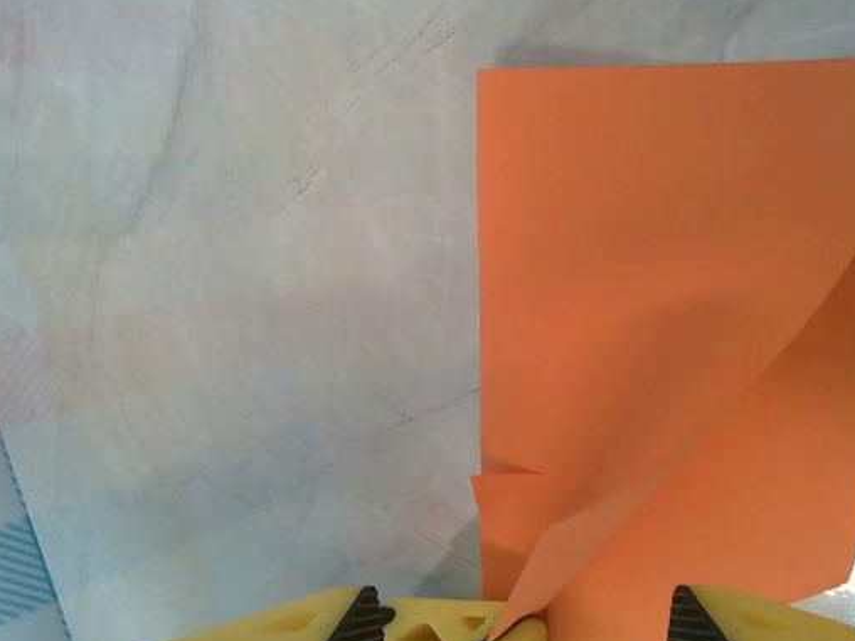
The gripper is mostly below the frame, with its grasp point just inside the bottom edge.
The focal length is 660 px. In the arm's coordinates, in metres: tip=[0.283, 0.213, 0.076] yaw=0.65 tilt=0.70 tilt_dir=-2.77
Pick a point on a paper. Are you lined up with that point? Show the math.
Paper: at (690, 301)
Where the gripper would land if it went straight down: (708, 471)
Error right in the image ≈ -0.006 m
Error up in the image ≈ 0.036 m
Image right, in the arm's axes = (cos(yaw), sin(yaw)) = (cos(0.65), sin(0.65)) = (0.796, 0.605)
Image up, in the arm's axes = (-sin(yaw), cos(yaw)) = (-0.605, 0.796)
Move = error right × image right + error up × image up = -0.006 × (0.796, 0.605) + 0.036 × (-0.605, 0.796) = (-0.027, 0.025) m
Goal = tip + move = (0.283, 0.213) + (-0.027, 0.025) = (0.256, 0.238) m
Distance to move = √((-0.027)² + 0.025²) = 0.037 m
Lined up (within 0.02 m)? 0.037 ≥ 0.02, so no
